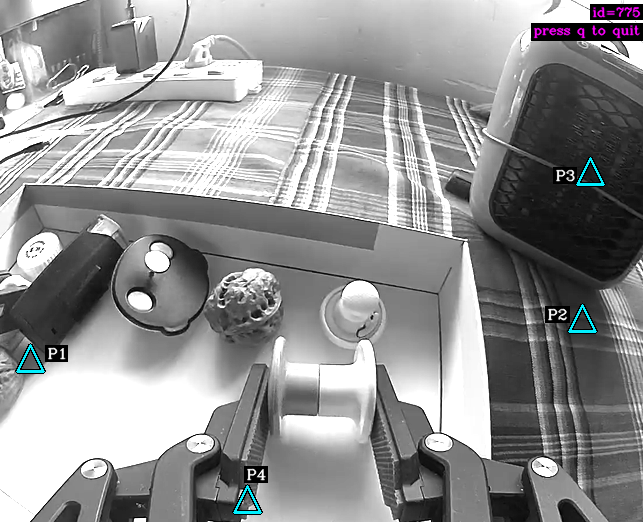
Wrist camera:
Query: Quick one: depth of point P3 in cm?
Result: Around 13.6 cm
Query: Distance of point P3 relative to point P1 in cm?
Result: Around 27.8 cm
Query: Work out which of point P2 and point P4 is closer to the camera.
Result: Point P4
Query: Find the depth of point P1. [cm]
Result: Around 11.7 cm
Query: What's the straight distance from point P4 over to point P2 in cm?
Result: Around 19.2 cm
